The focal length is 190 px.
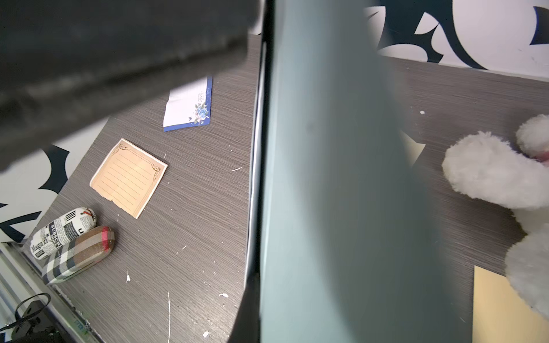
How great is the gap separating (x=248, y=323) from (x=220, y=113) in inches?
17.09

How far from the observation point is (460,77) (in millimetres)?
374

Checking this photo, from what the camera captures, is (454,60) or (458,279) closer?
(458,279)

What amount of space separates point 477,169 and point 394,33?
302mm

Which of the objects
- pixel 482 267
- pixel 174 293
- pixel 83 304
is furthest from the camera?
pixel 83 304

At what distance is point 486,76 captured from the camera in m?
0.366

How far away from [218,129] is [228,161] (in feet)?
0.261

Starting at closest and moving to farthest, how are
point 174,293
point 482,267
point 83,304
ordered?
1. point 482,267
2. point 174,293
3. point 83,304

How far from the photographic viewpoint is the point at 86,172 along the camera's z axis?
0.467m

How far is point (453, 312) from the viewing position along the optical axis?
0.861 ft

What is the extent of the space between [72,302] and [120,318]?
12.6cm

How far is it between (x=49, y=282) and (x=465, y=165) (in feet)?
2.319

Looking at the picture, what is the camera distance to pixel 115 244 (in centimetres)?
39.0

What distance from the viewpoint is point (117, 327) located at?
0.337 metres

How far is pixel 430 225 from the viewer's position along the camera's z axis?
298 mm

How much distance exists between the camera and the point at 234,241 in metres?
0.348

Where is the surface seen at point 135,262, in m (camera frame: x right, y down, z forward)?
(-0.279, 0.169, 0.371)

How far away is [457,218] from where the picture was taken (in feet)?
0.975

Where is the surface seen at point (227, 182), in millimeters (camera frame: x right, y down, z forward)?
(-97, 21, 387)

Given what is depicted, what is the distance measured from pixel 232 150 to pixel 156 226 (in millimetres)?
214

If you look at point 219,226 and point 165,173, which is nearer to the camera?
point 219,226

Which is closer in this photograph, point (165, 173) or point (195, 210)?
point (195, 210)

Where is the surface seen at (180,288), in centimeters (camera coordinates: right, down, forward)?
(-16.9, 19.6, 33.9)
